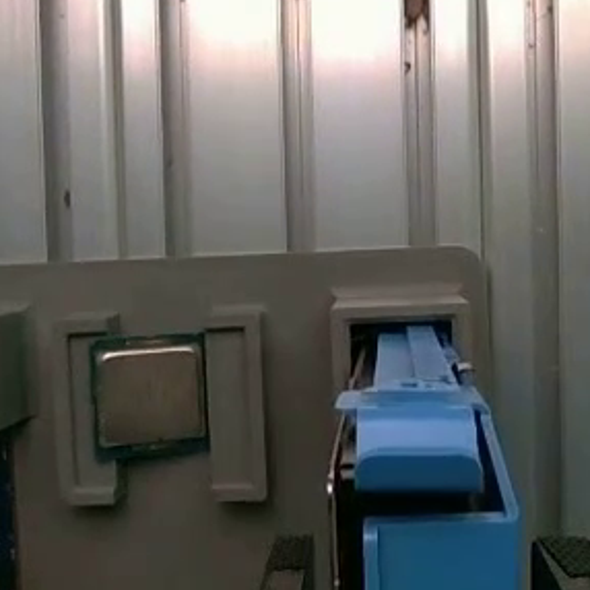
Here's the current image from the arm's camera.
**Question:** Is the breadth of the small chip smaller than 0.8 inches? Return a boolean.
**Answer:** False

